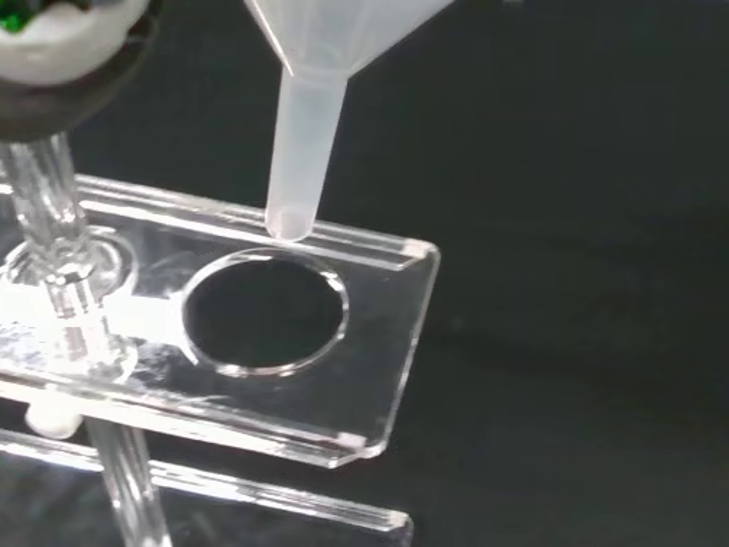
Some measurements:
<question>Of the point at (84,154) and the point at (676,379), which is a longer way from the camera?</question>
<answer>The point at (84,154), it's more distant.</answer>
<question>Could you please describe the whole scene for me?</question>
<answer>A clear plastic rack with a round hole stands against a dark background, and the stem of a translucent white funnel is near the hole. To the left, a clear rod or tube passes through the rack. A dark, rounded object with white and green parts is partly visible in the top left corner.</answer>
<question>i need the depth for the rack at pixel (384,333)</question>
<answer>The rack at pixel (384,333) sits about 9.4 in away.</answer>
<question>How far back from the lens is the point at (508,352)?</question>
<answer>18.5 in.</answer>
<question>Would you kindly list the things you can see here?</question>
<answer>Funnel, clear rack, clear rod or tube, dark rounded object</answer>
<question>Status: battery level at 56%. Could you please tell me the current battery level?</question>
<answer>The battery level is 56%.</answer>
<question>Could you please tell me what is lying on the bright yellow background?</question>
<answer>The background is nearly black, not yellow.</answer>
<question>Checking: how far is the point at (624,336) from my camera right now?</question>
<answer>Approximately 18.8 in.</answer>
